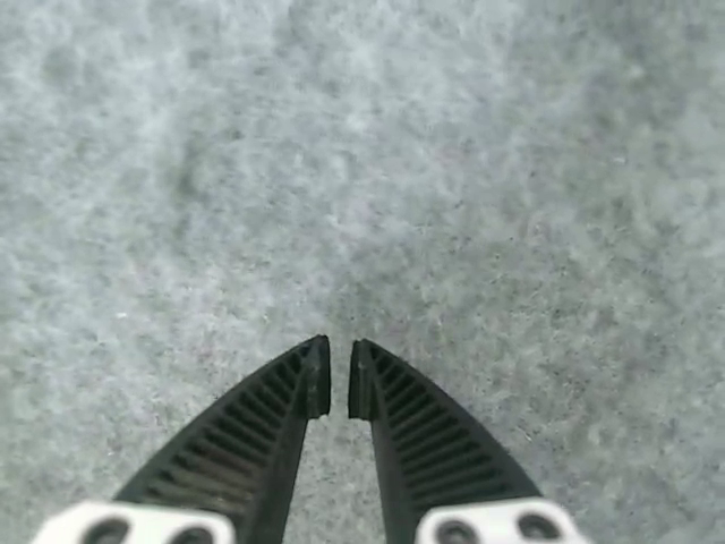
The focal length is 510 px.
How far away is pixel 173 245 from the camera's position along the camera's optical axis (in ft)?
0.414

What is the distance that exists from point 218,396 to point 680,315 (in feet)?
0.415

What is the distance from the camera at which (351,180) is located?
0.128m

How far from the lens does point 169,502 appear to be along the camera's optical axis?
0.254ft

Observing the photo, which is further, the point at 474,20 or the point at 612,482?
the point at 612,482

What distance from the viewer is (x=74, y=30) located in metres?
0.117

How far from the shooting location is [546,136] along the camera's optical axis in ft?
0.428

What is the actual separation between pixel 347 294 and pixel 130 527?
74 mm

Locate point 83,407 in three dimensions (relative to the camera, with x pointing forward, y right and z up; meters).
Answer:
(0.131, -0.074, -0.034)

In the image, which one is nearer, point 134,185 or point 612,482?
point 134,185

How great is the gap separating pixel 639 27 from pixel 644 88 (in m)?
0.015

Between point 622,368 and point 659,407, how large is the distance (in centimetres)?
1.7

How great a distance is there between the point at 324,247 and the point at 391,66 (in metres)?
0.047

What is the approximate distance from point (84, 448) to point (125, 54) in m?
0.098

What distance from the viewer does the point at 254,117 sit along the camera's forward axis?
0.123 m

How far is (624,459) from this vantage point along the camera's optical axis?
14.6 cm

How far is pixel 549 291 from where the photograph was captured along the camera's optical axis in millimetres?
136

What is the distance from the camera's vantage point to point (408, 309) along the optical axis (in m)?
0.134

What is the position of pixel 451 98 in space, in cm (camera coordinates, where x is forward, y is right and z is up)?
(12.7, 1.9, 4.3)

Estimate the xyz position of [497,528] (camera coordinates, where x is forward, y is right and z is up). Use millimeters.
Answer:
(72, 17, -36)
